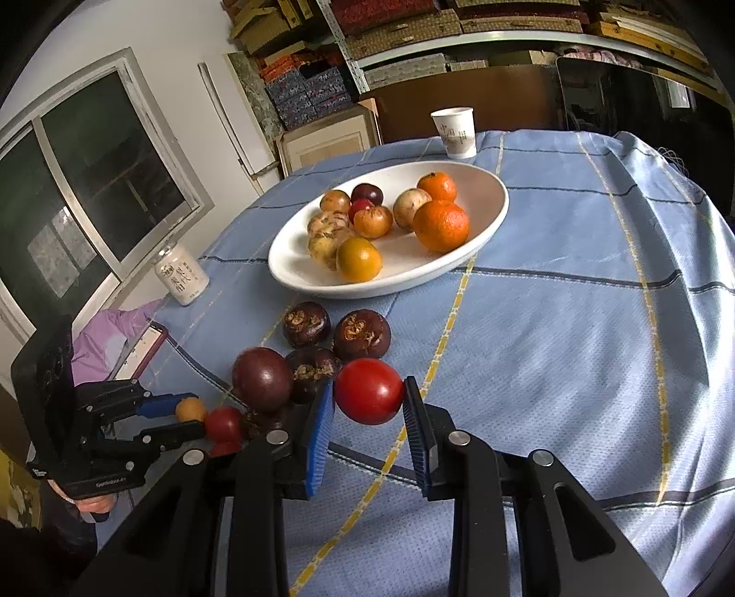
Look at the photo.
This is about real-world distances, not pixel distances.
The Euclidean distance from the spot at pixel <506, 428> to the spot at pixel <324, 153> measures 60 inches.
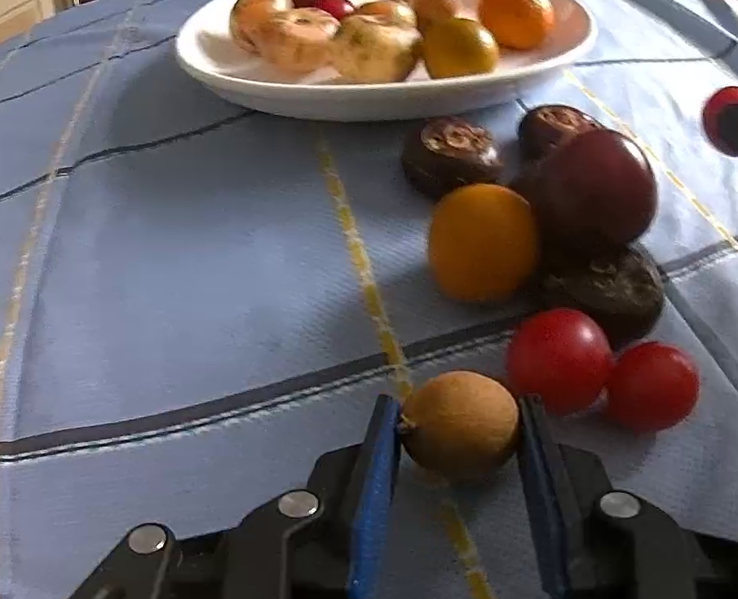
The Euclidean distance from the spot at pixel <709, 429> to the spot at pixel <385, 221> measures 6 inches.
